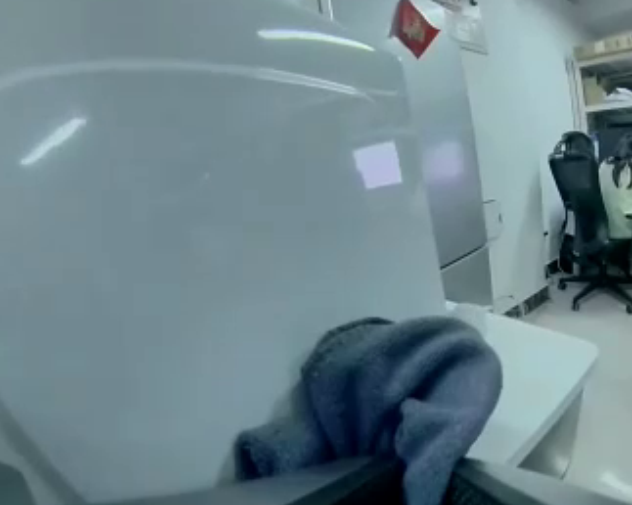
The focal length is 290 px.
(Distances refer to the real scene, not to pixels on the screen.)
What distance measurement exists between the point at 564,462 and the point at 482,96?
1641 millimetres

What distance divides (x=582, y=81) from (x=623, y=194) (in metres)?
1.486

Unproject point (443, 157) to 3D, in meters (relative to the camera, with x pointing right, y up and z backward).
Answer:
(0.354, 0.294, -0.817)

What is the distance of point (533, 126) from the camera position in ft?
4.838

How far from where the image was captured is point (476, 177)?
2.973 feet

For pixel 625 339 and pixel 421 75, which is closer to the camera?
pixel 421 75

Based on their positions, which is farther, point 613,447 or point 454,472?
point 613,447

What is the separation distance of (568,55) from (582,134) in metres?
1.495

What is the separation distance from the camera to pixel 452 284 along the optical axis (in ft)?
2.760

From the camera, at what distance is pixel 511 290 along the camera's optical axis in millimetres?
1438

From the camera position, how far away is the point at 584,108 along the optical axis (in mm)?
1821

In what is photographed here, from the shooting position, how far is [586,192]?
119.8 cm

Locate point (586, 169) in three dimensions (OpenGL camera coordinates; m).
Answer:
(1.377, 0.540, -1.153)

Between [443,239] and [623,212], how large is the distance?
53.87 inches

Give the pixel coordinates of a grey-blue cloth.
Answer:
(394, 392)

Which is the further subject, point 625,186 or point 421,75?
point 625,186

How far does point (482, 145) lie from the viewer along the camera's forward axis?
1.307m

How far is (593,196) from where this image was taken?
115.4 cm
